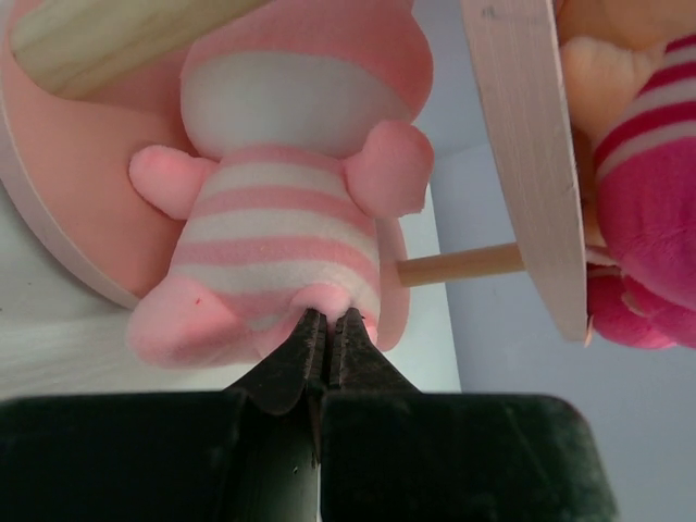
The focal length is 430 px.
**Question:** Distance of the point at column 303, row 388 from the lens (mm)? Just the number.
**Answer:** 77

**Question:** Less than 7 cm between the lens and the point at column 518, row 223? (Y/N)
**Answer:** N

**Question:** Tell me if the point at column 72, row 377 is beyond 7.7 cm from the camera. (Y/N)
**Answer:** Y

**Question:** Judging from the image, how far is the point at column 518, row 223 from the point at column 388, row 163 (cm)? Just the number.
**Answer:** 5.8

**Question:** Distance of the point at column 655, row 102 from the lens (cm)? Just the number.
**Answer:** 11.7

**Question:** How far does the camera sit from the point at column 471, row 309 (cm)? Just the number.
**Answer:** 75.4

